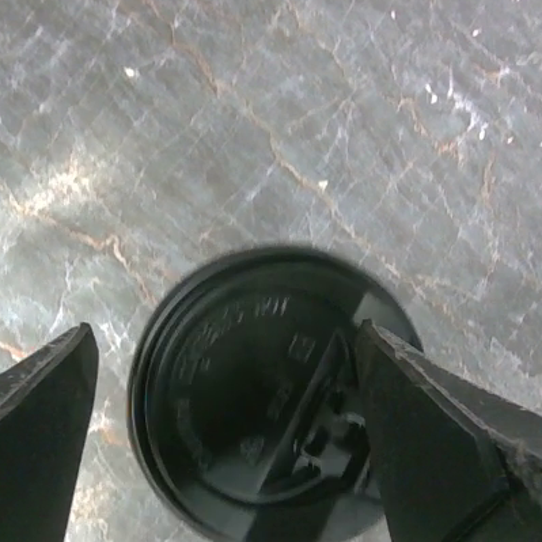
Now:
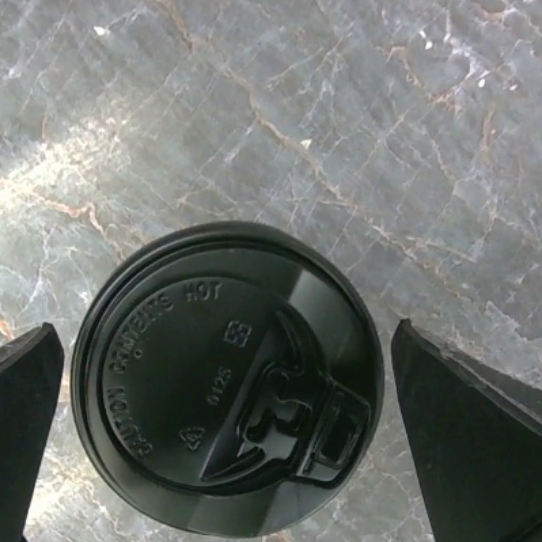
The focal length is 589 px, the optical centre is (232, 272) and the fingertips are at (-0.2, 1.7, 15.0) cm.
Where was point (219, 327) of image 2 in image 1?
[284, 342]
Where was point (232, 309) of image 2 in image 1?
[298, 324]
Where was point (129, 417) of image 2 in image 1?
[193, 427]
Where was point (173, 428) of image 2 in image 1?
[235, 440]
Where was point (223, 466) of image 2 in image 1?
[280, 481]
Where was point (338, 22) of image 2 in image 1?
[353, 74]
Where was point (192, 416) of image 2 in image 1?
[253, 428]
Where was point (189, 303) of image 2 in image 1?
[257, 317]
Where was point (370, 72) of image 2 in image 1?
[381, 121]
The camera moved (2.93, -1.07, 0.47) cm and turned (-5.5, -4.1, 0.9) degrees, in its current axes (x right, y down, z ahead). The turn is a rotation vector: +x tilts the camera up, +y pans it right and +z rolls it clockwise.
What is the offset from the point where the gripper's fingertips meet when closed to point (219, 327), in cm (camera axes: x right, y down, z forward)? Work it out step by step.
Match in image 1: (284, 342)
Lens distortion: small
Corrected for the turn = (284, 342) rotated by (5.5, 4.1, -0.9) degrees = (327, 284)
Disparity in x = 327 - 219 = 108 px
Pixels from centre = 327 - 232 = 95 px
Depth = (focal length * move right - pixels from centre * move ahead) / disparity = (589 * 2.93 - 95 * 0.47) / 108 = (1725.77 - 44.65) / 108 = 1681.12 / 108 = 15.6 cm
Right of the camera = (x - centre x) * depth / focal length = (219 - 232) * 15.6 / 589 = -0.3 cm
Down from the camera = (y - centre y) * depth / focal length = (327 - 272) * 15.6 / 589 = 1.5 cm
Offset = (right, down, depth) - fingertips = (-0.3, 1.5, 15.6) - (-0.2, 1.7, 15.0) = (-0.1, -0.2, 0.6) cm
Would the fingertips close on that exact spot? maybe
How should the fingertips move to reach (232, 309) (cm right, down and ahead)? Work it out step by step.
Match in image 1: (298, 324)
Lens distortion: small
Corrected for the turn = (298, 324) rotated by (5.5, 4.1, -0.9) degrees = (341, 266)
Disparity in x = 341 - 232 = 109 px
Pixels from centre = 341 - 232 = 109 px
Depth = (focal length * move right - pixels from centre * move ahead) / disparity = (589 * 2.93 - 109 * 0.47) / 109 = (1725.77 - 51.23) / 109 = 1674.54 / 109 = 15.4 cm
Right of the camera = (x - centre x) * depth / focal length = (232 - 232) * 15.4 / 589 = 0.0 cm
Down from the camera = (y - centre y) * depth / focal length = (309 - 272) * 15.4 / 589 = 1.0 cm
Offset = (right, down, depth) - fingertips = (0.0, 1.0, 15.4) - (-0.2, 1.7, 15.0) = (0.2, -0.7, 0.4) cm
Would the fingertips close on that exact spot? maybe
